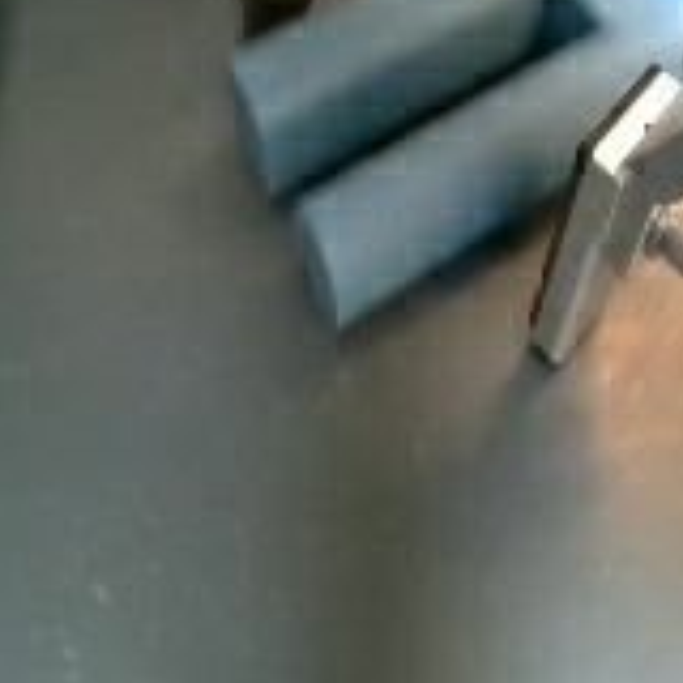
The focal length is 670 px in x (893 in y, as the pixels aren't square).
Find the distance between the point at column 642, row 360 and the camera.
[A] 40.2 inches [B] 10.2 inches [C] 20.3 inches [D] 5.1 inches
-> D
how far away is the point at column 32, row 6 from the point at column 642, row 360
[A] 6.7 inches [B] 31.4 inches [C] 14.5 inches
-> A
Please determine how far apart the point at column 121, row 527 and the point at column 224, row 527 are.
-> 0.7 inches
